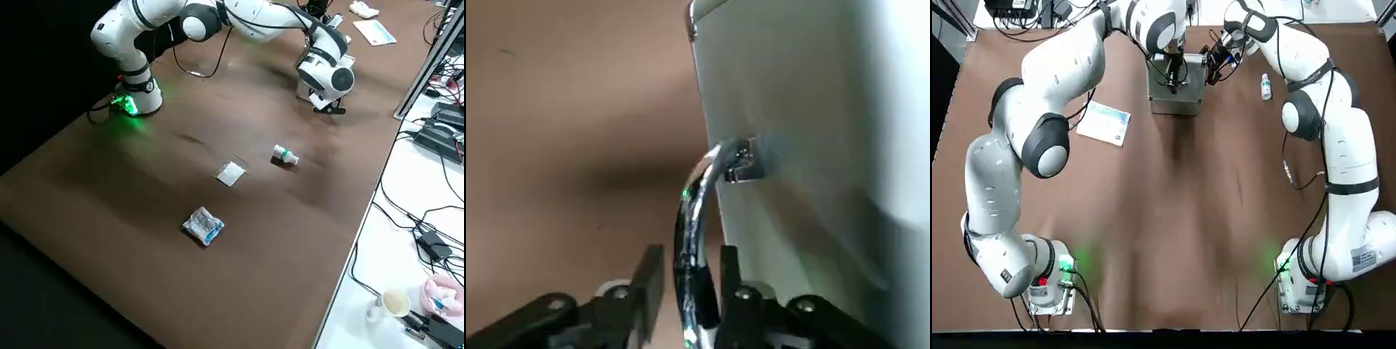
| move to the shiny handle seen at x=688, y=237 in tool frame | left: 0.0 in; up: 0.6 in; back: 0.3 in |
